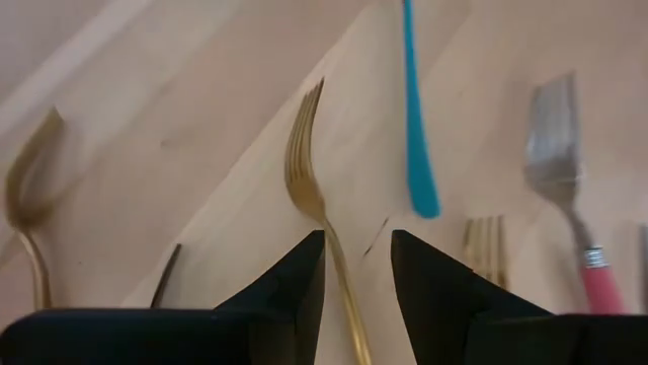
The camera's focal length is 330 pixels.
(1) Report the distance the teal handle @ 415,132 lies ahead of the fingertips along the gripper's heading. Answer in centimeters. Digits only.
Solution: 7.1
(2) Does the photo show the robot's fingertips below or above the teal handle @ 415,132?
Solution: Below
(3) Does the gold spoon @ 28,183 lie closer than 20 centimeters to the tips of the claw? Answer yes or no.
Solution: Yes
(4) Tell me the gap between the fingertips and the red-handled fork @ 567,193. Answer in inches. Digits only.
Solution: 4.8
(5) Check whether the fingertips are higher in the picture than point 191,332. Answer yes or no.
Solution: Yes
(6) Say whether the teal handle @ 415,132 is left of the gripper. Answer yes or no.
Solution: No
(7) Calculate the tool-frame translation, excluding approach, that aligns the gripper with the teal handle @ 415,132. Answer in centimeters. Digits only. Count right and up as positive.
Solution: 3.5, 2.4
